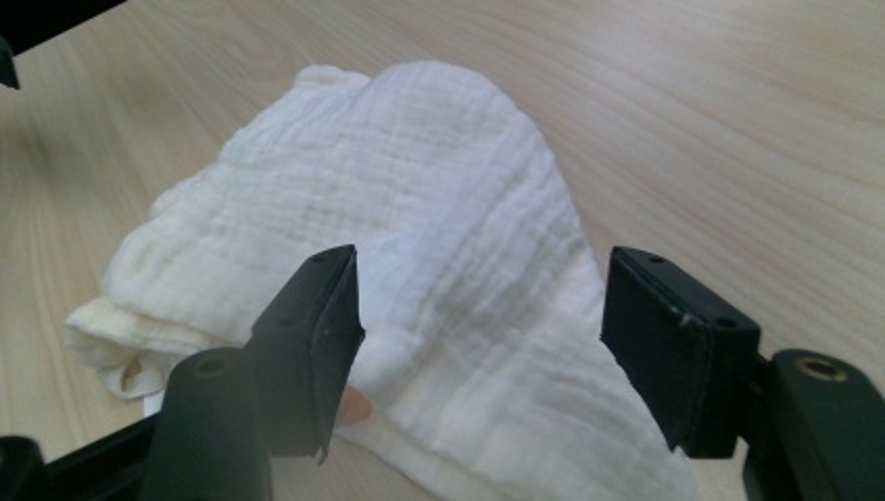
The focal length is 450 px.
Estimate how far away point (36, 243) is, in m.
0.233
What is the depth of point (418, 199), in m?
0.167
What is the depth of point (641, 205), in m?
0.179
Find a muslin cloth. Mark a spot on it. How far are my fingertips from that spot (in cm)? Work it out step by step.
Where the fingertips would meet: pixel (477, 284), depth ≈ 11.2 cm
Muslin cloth: pixel (418, 259), depth ≈ 14.6 cm
Forward = object depth − fingertip depth = 14.6 − 11.2 = 3.4 cm
Right of the fingertips ≈ -1.6 cm
Down from the fingertips ≈ -0.6 cm
Total distance = √(forward² + right² + down²) = √(3.4² + (-1.6)² + (-0.6)²) = 3.8 cm
